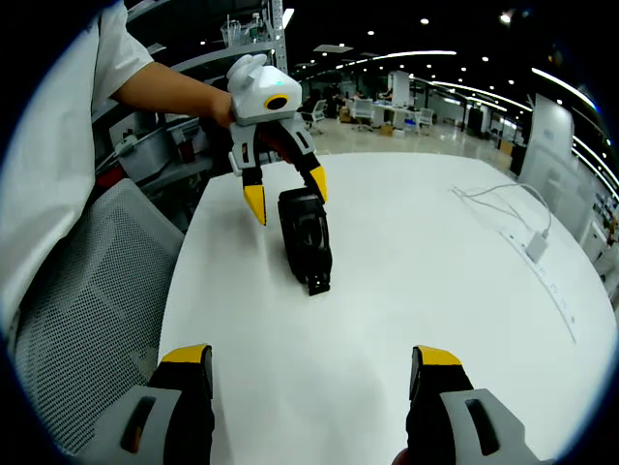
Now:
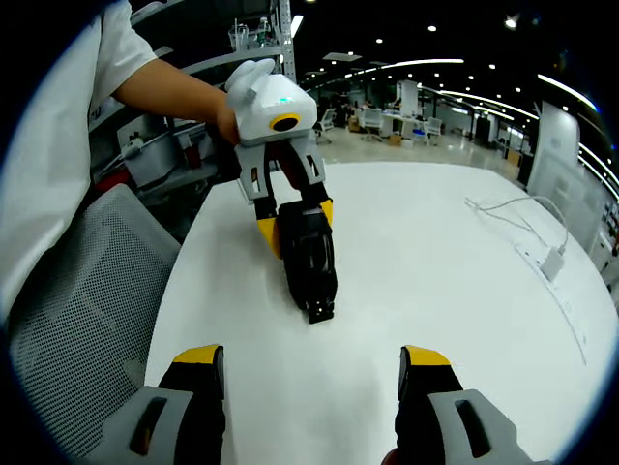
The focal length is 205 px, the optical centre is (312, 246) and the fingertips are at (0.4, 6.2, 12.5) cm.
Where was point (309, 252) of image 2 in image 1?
[307, 231]
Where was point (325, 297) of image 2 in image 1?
[322, 272]
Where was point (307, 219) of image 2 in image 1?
[304, 203]
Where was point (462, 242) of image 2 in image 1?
[447, 226]
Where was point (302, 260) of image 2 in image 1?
[301, 238]
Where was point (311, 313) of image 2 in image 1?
[311, 285]
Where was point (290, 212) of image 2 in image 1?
[289, 198]
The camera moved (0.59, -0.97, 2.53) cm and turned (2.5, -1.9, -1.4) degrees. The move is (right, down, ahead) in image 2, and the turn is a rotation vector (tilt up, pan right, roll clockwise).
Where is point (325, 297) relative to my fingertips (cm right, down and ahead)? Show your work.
In image 1: (322, 272)
Lens distortion: too large to triangulate
Estimated depth ≈ 18.7 cm
Right of the camera = (x − centre x) × depth ÷ focal length = (325 − 312) × 18.7 ÷ 205 = 1.2 cm
Down from the camera = (y − centre y) × depth ÷ focal length = (297 − 246) × 18.7 ÷ 205 = 4.7 cm
From the fingertips = (right, down, depth) − fingertips = (1.2, 4.7, 18.7) − (0.4, 6.2, 12.5) = (0.8, -1.5, 6.2) cm
Between the fingers? no
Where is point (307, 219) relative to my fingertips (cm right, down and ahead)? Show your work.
In image 1: (304, 203)
Lens distortion: small
With the camera's turn undone = (304, 203) rotated by (-2.5, 1.9, 1.4) degrees = (312, 212)
Disparity in y = 212 − 219 = -7 px, too small to triangulate
Estimated depth ≈ 18.0 cm
Right of the camera = (x − centre x) × depth ÷ focal length = (307 − 312) × 18.0 ÷ 205 = -0.4 cm
Down from the camera = (y − centre y) × depth ÷ focal length = (219 − 246) × 18.0 ÷ 205 = -2.4 cm
From the fingertips = (right, down, depth) − fingertips = (-0.4, -2.4, 18.0) − (0.4, 6.2, 12.5) = (-0.8, -8.6, 5.5) cm
Between the fingers? no
